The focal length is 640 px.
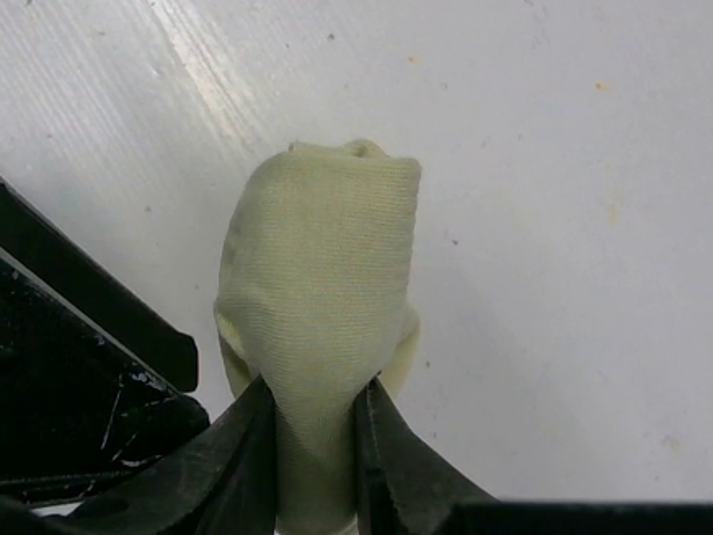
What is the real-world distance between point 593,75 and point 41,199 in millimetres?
296

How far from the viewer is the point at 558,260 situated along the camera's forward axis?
1.188 ft

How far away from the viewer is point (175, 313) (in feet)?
1.041

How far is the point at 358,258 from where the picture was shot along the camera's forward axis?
0.114 m

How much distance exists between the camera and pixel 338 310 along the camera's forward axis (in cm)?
11.5

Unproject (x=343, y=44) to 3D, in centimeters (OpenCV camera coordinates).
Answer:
(-0.7, -11.3, 33.2)

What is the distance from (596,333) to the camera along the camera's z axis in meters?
0.369

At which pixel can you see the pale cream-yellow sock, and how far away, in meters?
[322, 271], 0.114 meters

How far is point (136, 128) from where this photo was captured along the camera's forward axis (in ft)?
1.021

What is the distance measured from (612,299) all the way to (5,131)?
330 mm

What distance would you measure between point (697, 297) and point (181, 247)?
0.977 ft

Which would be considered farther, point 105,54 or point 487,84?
point 487,84

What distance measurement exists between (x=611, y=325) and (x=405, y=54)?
0.191 metres

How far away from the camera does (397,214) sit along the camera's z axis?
0.114 meters

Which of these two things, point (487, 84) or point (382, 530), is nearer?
point (382, 530)

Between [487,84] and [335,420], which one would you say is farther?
[487,84]

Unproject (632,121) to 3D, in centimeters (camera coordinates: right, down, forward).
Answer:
(15.5, -8.2, 37.0)

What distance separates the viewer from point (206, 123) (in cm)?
31.8
